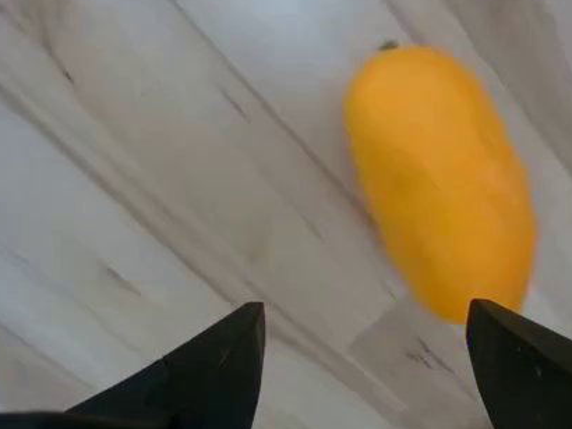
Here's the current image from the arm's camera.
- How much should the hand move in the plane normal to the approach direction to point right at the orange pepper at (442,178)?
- right: 1.2 inches; up: 0.9 inches
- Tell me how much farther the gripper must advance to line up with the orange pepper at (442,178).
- approx. 2.4 inches
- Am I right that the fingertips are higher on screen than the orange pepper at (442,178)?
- no
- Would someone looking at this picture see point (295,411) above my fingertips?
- no
